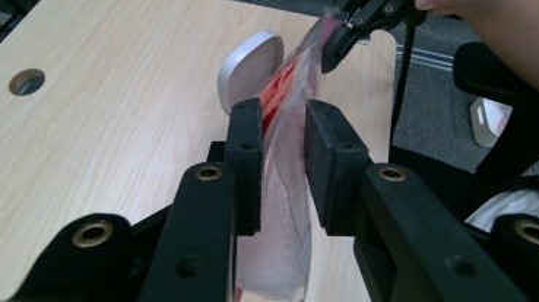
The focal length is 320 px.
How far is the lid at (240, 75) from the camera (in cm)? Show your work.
True span ≈ 7.5 cm
Opposite edges: (219, 97), (279, 37)
Span in pixels = √((279 - 219)² + (97 - 37)²) = 85 px
Distance from the camera = focal length · true span / span in pixels = 320 · 7.5 / 85 = 28.2 cm
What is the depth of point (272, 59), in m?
0.30
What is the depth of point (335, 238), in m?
0.36
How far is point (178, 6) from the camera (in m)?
0.54
